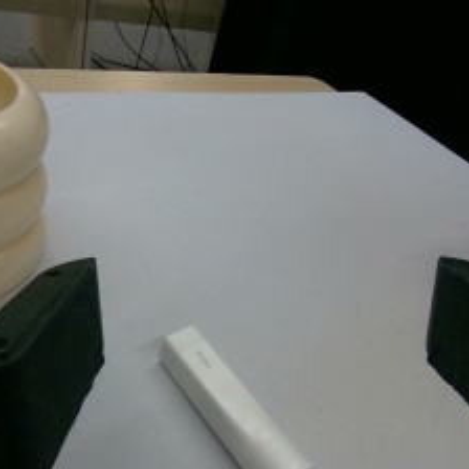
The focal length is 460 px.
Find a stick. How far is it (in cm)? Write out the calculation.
Pixel: (237, 426)
Opposite edges: (212, 428), (250, 396)
Size in the image = √((250 - 212)² + (428 - 396)²) = 50 px
Physical size ≈ 2.3 cm
Distance = focal length × physical size / size in the image = 460 × 2.3 / 50 = 21.2 cm
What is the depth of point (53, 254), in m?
0.275
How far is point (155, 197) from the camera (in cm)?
34.6
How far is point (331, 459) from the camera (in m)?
0.226
